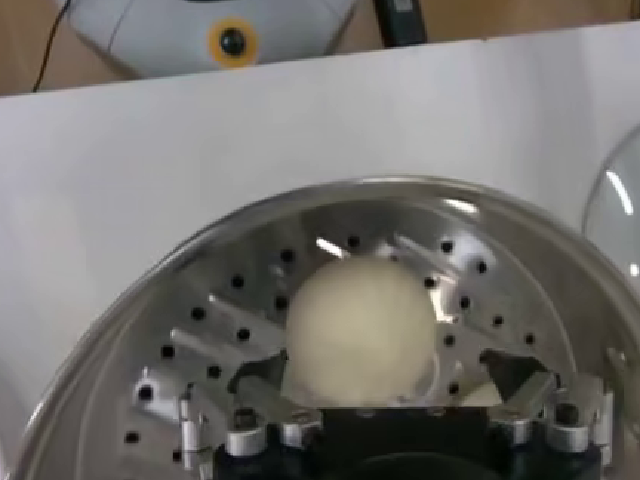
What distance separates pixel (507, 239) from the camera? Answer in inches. 10.5 in
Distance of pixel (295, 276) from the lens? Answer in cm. 25.7 cm
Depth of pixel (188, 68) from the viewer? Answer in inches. 34.8 in
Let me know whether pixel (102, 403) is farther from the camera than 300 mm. no
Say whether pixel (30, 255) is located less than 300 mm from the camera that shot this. no
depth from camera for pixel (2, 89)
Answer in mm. 1062 mm
